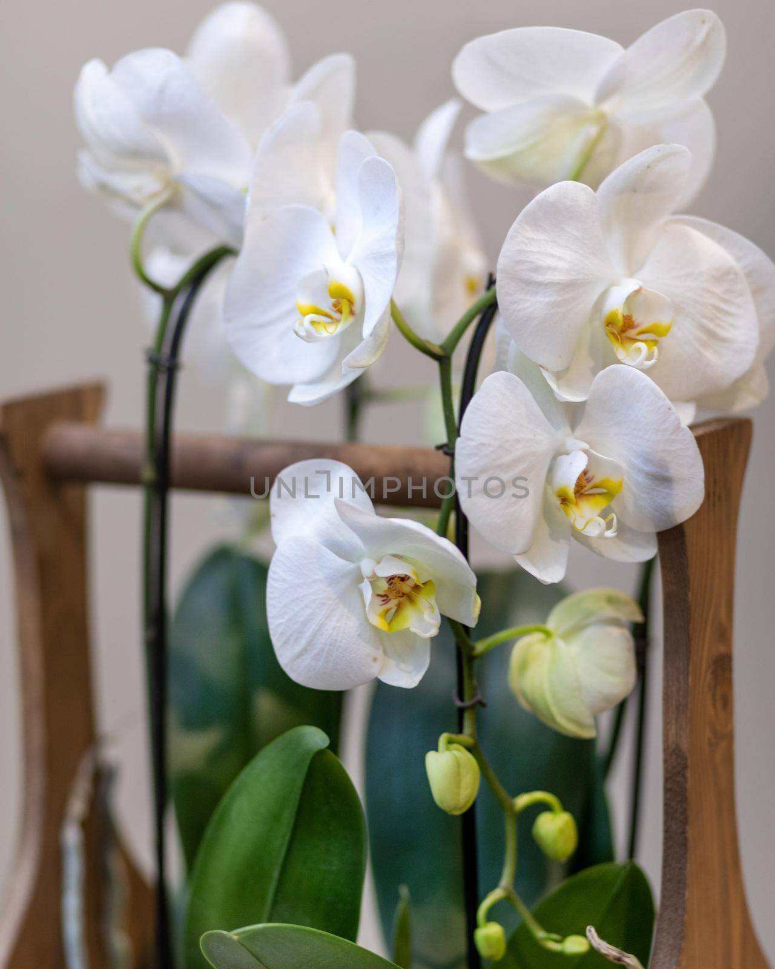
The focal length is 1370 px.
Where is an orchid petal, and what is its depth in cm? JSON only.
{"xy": [553, 274], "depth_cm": 43.8}
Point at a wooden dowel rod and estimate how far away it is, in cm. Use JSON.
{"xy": [240, 463], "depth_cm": 58.2}
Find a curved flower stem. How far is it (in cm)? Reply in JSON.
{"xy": [138, 242], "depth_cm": 54.2}
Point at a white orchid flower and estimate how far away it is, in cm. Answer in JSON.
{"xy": [590, 99], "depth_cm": 50.1}
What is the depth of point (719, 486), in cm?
46.8
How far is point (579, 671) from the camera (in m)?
0.474
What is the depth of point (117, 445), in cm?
62.9
